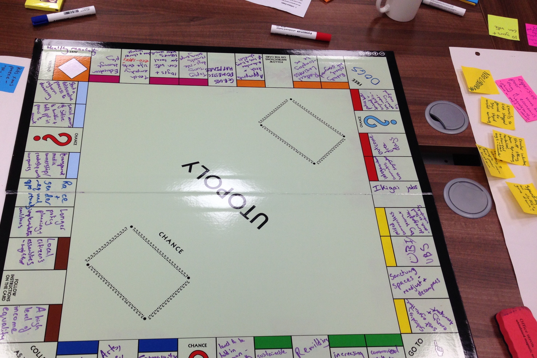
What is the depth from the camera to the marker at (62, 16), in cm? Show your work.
Edge pixels: (32, 21), (95, 9)
Actual size across the view ≈ 14.7 cm
Apparent size = sqrt((95 - 32)^2 + (21 - 9)^2) = 64 px
Focal length ≈ 570 px
Depth = focal length * actual size / apparent size = 570 * 14.7 / 64 = 130.9 cm
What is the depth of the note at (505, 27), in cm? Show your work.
Edge pixels: (488, 24), (518, 29)
Actual size across the view ≈ 7.7 cm
Apparent size = sqrt((518 - 488)^2 + (29 - 24)^2) = 30 px
Depth = focal length * actual size / apparent size = 570 * 7.7 / 30 = 146.3 cm
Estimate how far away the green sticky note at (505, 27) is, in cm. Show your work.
Edge pixels: (488, 25), (518, 30)
Actual size across the view ≈ 7.7 cm
Apparent size = sqrt((518 - 488)^2 + (30 - 25)^2) = 30 px
Depth = focal length * actual size / apparent size = 570 * 7.7 / 30 = 146.3 cm
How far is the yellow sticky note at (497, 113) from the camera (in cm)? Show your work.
Edge pixels: (481, 97), (514, 129)
Actual size across the view ≈ 10.4 cm
Apparent size = sqrt((514 - 481)^2 + (129 - 97)^2) = 46 px
Depth = focal length * actual size / apparent size = 570 * 10.4 / 46 = 128.9 cm
